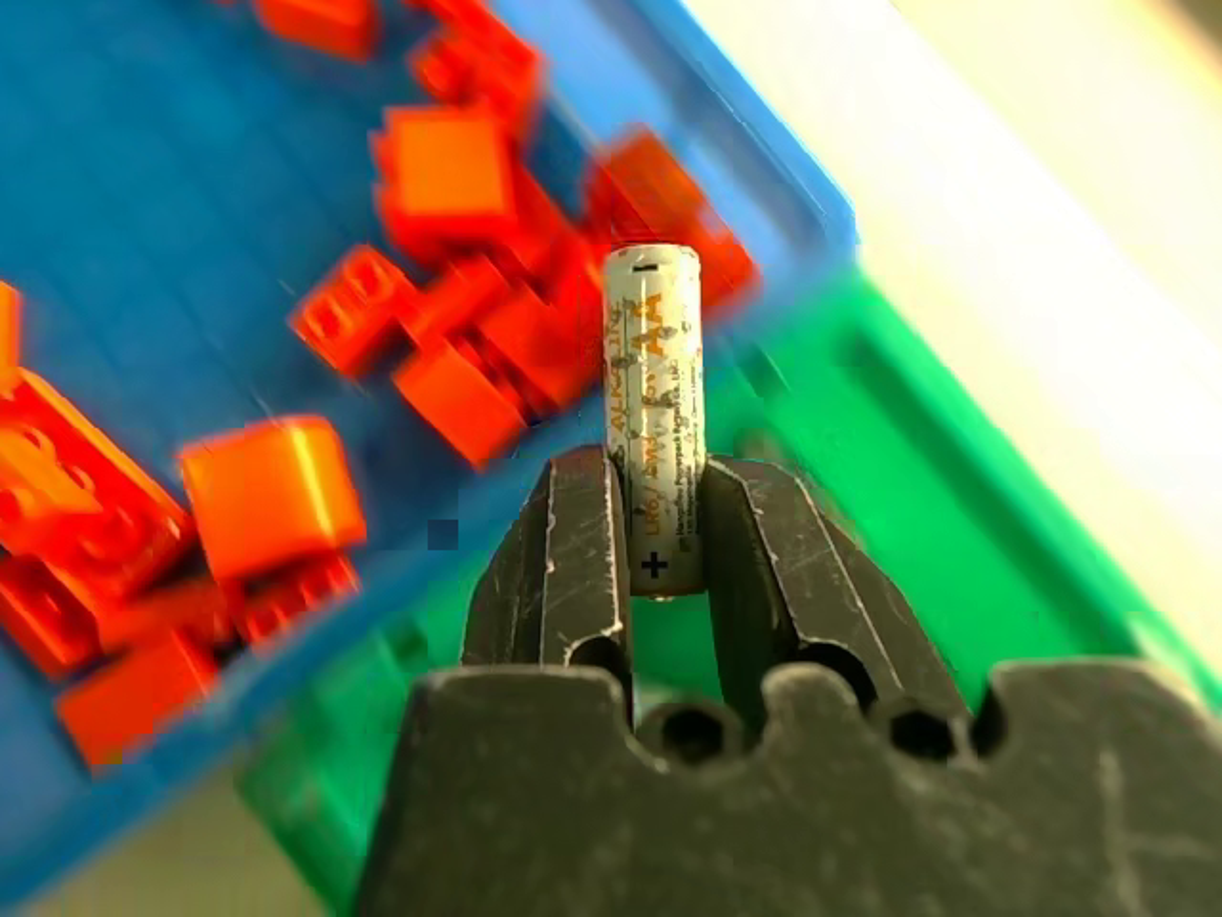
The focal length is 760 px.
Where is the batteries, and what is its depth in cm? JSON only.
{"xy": [652, 392], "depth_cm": 10.4}
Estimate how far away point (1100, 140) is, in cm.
25.4
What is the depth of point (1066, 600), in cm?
19.6
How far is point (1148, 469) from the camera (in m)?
0.23
